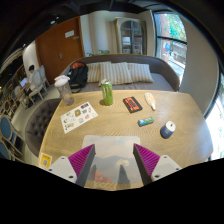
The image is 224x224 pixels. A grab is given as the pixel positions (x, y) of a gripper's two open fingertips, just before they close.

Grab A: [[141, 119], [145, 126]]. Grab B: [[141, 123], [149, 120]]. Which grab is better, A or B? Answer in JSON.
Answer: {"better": "A", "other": "too_narrow"}

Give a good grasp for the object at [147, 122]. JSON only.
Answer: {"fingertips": [[143, 117], [148, 128]]}

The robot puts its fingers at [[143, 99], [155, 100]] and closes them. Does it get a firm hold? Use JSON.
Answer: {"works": true}

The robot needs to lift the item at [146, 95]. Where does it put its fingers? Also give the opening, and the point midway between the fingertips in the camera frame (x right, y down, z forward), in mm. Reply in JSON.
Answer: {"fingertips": [[145, 101], [155, 101]], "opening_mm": 80, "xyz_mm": [250, -64, 529]}

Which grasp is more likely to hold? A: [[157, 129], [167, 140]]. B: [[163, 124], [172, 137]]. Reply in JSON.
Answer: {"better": "B", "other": "slips"}

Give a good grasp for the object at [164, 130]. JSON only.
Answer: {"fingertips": [[161, 125], [173, 135]]}

